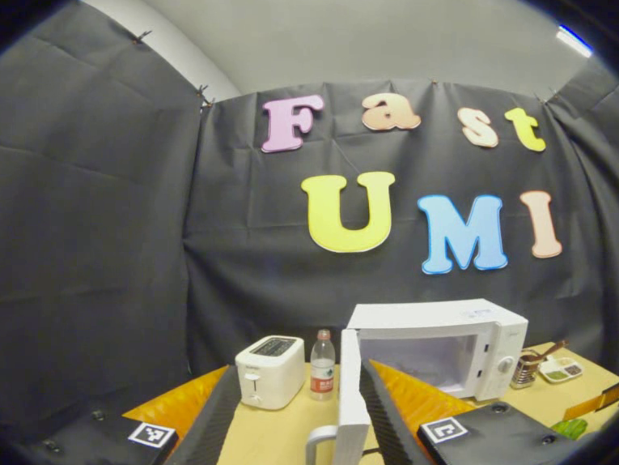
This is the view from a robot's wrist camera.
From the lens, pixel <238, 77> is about 234.2 cm away.
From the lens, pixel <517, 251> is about 79.4 cm away.
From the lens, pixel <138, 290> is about 71.4 cm away.
